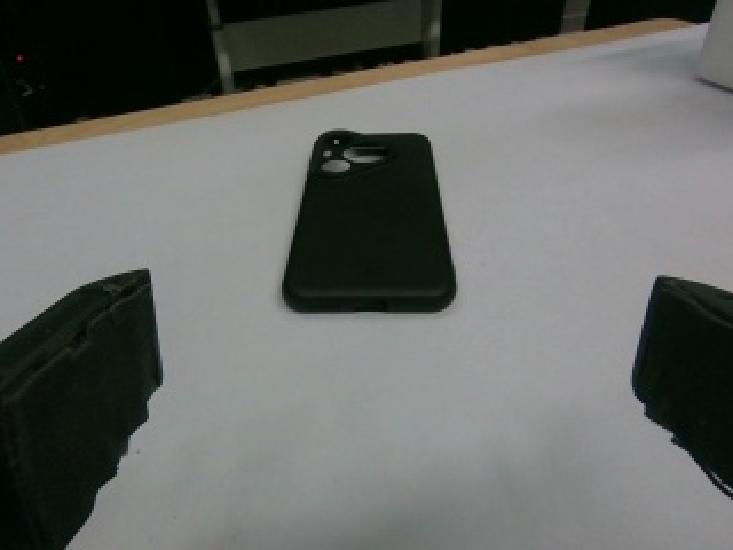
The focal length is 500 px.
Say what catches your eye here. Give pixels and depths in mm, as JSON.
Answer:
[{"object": "black phone case", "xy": [369, 223], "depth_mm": 256}]

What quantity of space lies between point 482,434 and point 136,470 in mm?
119

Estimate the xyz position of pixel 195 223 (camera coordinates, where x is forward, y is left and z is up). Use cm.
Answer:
(27.9, 9.7, 2.9)

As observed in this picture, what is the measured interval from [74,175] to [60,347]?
31.2cm

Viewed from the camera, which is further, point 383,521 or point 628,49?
point 628,49

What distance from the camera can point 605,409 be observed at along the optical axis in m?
0.180

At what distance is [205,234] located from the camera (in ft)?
0.884

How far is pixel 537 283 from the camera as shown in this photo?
9.14 inches

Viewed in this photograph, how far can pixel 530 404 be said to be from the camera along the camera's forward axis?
0.183m

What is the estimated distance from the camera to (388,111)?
0.391 metres

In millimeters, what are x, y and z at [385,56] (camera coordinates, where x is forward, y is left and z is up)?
(1904, -73, 837)

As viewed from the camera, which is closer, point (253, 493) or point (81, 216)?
point (253, 493)

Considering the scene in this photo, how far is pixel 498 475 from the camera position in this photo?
6.38 inches

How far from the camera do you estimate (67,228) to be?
278mm

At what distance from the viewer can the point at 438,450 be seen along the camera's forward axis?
0.554ft

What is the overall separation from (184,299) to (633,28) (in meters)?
0.625

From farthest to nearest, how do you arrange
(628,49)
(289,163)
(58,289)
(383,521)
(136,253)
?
1. (628,49)
2. (289,163)
3. (136,253)
4. (58,289)
5. (383,521)

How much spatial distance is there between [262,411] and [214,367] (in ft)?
0.101
